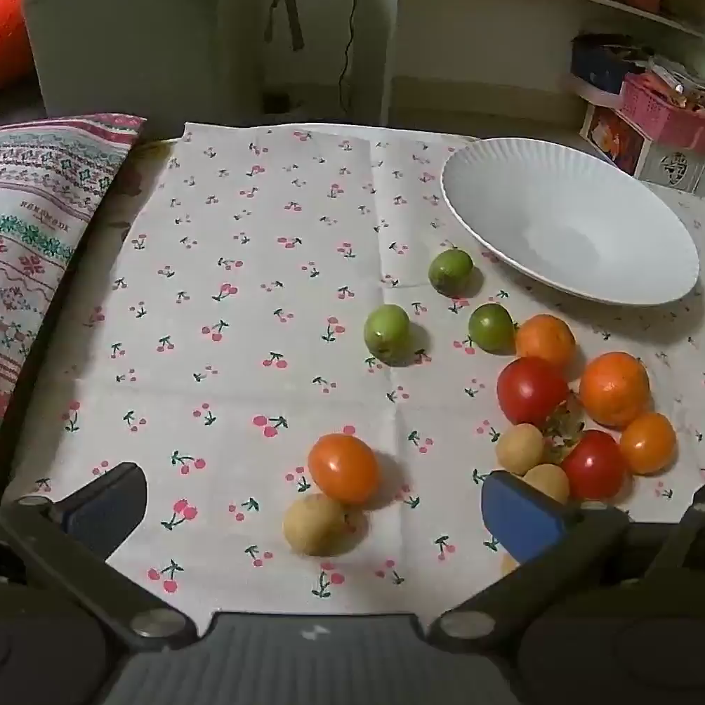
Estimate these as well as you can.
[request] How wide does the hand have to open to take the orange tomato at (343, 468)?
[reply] 0.035 m
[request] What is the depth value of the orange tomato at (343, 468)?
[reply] 0.228 m
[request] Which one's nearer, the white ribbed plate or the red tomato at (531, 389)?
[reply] The red tomato
